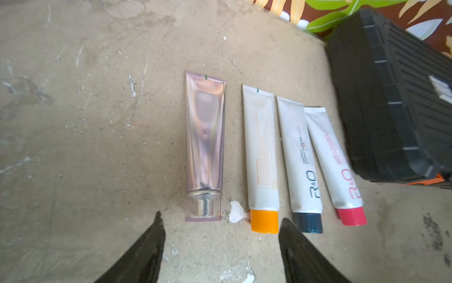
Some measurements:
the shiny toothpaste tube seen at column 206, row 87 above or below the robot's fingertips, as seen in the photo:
Above
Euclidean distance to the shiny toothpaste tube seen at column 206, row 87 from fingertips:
150 millimeters
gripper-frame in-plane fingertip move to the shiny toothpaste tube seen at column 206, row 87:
Left 22 millimeters, then up 53 millimeters
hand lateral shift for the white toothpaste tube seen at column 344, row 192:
Right 154 millimeters
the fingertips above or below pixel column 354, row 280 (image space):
Above
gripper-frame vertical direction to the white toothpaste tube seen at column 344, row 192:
Down
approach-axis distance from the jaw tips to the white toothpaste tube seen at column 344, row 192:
90 millimeters
